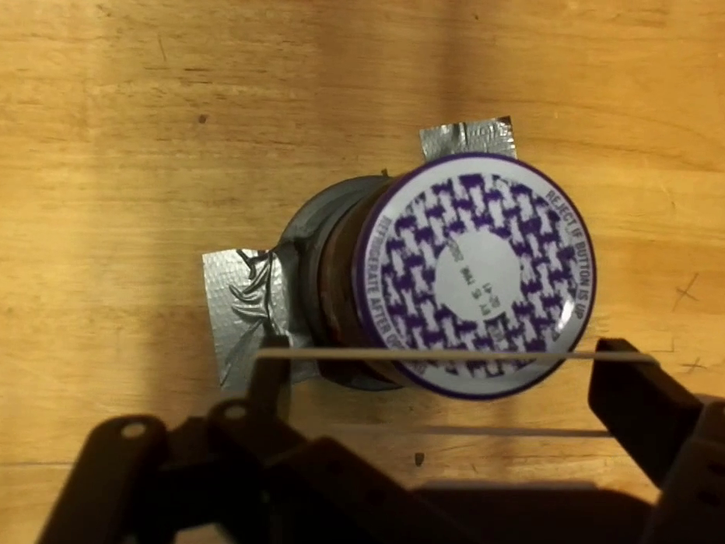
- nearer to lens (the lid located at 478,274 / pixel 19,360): the lid located at 478,274
